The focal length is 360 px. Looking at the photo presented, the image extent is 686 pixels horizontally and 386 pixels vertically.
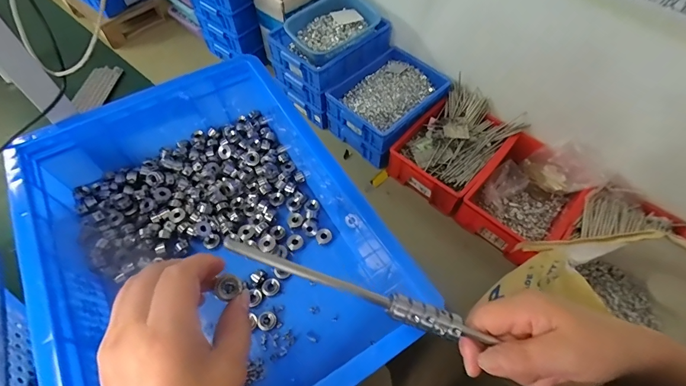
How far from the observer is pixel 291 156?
507 millimetres

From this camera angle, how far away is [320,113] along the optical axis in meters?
1.55

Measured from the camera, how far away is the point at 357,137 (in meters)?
1.46

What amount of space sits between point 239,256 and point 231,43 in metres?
1.51

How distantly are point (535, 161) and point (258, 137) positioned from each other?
1231mm

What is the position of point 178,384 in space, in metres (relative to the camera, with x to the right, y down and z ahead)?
(-0.086, 0.101, 0.191)

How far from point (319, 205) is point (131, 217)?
0.767ft

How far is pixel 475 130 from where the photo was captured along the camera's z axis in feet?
4.72

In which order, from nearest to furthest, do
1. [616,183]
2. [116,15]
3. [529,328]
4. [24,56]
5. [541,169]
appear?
[529,328]
[24,56]
[616,183]
[541,169]
[116,15]

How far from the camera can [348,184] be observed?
1.222 ft

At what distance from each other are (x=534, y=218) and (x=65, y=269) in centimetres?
135.8

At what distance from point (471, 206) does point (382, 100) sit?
0.54 m

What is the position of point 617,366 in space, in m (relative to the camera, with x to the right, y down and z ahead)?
(0.185, 0.117, 0.244)

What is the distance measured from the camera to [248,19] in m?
1.61

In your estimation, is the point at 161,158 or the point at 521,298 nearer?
the point at 521,298

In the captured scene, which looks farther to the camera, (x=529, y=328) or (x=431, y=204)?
(x=431, y=204)

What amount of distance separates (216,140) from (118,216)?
6.25 inches

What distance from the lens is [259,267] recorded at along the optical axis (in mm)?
425

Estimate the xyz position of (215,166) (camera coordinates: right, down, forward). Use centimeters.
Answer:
(-17.1, -3.6, 48.8)

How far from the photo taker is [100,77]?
0.61 m

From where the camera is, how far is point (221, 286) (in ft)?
0.86

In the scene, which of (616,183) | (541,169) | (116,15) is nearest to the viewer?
(616,183)
